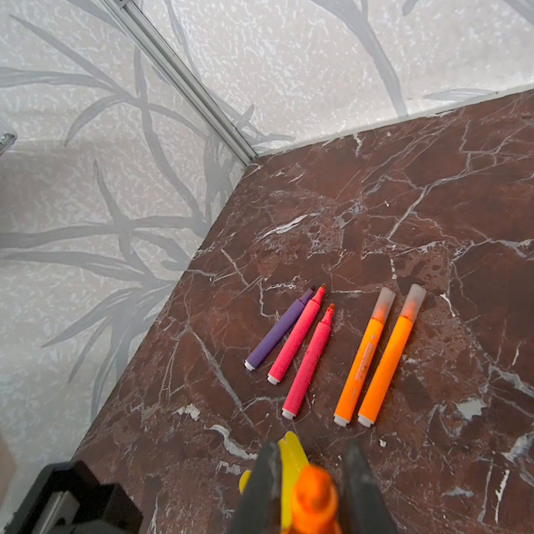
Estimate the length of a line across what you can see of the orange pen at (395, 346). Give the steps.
Real size ≈ 13.3 cm
Endpoints: (363, 424), (421, 286)
Size in the image = √((421 − 363)² + (424 − 286)²) = 150 px
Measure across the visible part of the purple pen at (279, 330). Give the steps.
Real size ≈ 12.1 cm
Endpoints: (247, 369), (314, 288)
Size in the image = √((314 − 247)² + (369 − 288)²) = 105 px
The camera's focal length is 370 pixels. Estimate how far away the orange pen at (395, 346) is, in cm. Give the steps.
Depth = focal length × real size ÷ size in the image = 370 × 13.3 ÷ 150 = 32.8 cm
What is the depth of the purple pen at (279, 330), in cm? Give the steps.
Depth = focal length × real size ÷ size in the image = 370 × 12.1 ÷ 105 = 42.6 cm
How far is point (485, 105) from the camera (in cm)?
47.7
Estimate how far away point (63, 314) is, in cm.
61.2
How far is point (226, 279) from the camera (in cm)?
59.7
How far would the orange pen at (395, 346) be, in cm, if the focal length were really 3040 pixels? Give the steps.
Depth = focal length × real size ÷ size in the image = 3040 × 13.3 ÷ 150 = 269.5 cm
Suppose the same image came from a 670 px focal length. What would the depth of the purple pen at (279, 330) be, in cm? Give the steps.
Depth = focal length × real size ÷ size in the image = 670 × 12.1 ÷ 105 = 77.2 cm
